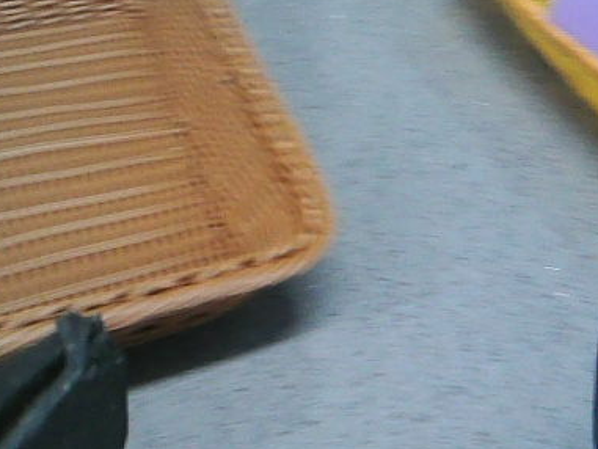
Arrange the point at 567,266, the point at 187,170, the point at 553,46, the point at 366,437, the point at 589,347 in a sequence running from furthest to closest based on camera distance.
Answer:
the point at 553,46 > the point at 187,170 > the point at 567,266 > the point at 589,347 > the point at 366,437

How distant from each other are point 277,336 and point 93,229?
0.108 metres

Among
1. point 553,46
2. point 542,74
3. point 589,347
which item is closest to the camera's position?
point 589,347

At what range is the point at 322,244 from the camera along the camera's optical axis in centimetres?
32.0

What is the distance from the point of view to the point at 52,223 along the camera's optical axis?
397 millimetres

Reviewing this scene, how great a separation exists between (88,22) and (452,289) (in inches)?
12.35

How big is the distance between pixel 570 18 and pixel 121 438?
486 millimetres

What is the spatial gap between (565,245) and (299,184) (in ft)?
0.534

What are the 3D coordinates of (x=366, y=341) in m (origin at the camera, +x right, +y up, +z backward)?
(0.032, -0.055, -0.363)

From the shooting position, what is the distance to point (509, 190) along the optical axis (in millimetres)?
441

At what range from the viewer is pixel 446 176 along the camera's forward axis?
1.473ft

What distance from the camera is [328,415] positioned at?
0.335 m

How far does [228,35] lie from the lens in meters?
0.427

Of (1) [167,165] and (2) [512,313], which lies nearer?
(2) [512,313]

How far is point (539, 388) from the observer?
1.129ft

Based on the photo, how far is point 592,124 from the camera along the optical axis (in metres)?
0.486

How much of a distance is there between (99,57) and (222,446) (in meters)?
0.285

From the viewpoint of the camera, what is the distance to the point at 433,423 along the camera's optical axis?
33.1 cm

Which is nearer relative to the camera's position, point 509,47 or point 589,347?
point 589,347

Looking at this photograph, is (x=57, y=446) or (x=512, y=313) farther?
(x=512, y=313)

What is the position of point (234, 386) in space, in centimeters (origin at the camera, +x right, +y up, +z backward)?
(-2.8, -7.1, -34.5)

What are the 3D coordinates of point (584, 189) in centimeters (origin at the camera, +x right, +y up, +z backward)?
(16.9, 2.1, -44.1)

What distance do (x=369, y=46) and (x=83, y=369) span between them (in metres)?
0.490
